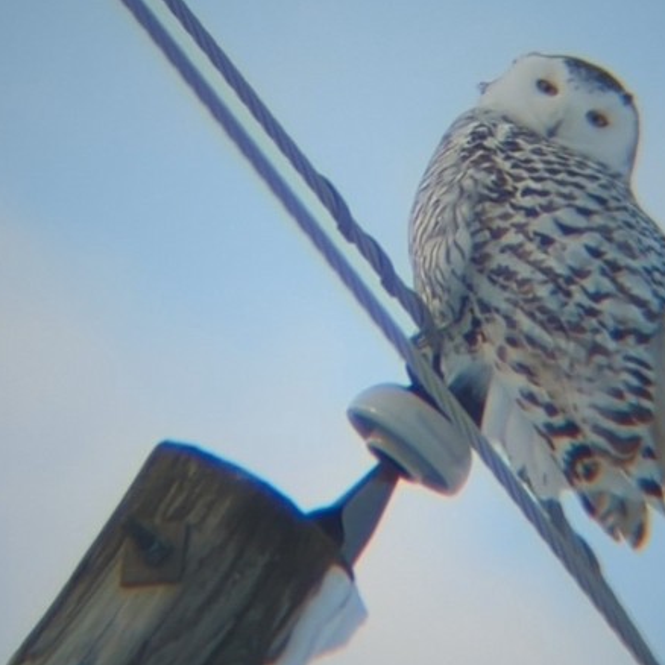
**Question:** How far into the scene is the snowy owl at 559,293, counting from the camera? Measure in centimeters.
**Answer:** 177 cm.

